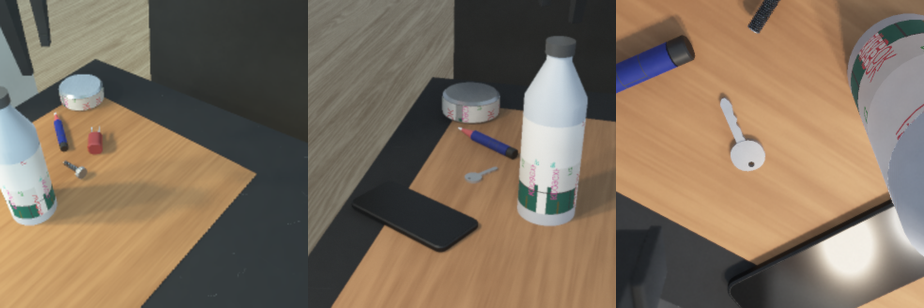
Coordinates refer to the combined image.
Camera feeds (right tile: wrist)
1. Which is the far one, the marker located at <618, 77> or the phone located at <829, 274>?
My answer is the phone.
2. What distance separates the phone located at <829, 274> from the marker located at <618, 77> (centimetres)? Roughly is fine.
My estimate is 19 centimetres.
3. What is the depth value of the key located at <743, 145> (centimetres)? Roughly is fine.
Estimated at 33 centimetres.
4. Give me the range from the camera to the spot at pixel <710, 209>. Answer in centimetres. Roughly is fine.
Looks like 35 centimetres.
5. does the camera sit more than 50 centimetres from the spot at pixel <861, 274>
no
